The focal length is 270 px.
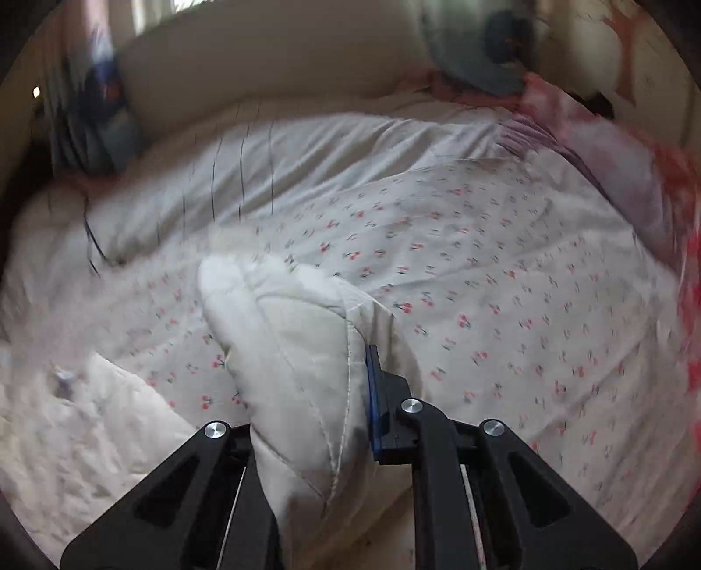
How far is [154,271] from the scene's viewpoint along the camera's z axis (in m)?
0.281

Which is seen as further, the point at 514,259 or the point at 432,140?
the point at 432,140

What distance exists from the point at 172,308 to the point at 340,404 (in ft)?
0.794

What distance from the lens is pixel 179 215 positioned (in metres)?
0.341

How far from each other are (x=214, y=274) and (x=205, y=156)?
0.371 metres

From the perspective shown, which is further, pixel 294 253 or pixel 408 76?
pixel 408 76

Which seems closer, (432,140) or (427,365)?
(427,365)

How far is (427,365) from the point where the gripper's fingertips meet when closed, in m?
0.087

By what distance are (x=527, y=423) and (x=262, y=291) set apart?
203 mm

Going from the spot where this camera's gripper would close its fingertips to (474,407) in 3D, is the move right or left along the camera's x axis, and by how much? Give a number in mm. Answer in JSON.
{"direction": "right", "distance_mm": 89}

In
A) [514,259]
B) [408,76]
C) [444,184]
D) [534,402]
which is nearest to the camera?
[534,402]

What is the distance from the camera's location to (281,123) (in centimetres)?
39.7

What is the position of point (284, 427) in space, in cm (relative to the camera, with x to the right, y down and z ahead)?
(-2.2, 4.6, 7.7)

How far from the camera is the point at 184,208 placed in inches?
13.63

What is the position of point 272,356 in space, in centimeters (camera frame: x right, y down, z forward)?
(-3.0, 2.6, 9.6)

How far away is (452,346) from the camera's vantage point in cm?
19.9

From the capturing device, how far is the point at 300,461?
0.070 m

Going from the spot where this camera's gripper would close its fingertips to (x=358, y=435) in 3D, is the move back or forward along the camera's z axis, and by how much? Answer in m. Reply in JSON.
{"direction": "back", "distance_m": 0.044}

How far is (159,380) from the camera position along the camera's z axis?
0.636ft

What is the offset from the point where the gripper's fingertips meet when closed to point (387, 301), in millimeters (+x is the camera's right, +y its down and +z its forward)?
(30, -23, 99)

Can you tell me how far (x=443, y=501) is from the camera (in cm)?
4.1

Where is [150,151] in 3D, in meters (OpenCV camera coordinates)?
(-0.483, -0.323, 0.450)

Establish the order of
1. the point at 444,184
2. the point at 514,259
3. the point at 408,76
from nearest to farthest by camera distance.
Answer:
the point at 514,259 < the point at 444,184 < the point at 408,76

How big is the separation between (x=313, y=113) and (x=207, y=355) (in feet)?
1.398

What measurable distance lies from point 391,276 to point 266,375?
6.85 inches

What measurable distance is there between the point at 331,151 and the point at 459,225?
0.229 meters

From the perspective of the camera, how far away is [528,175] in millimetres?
325
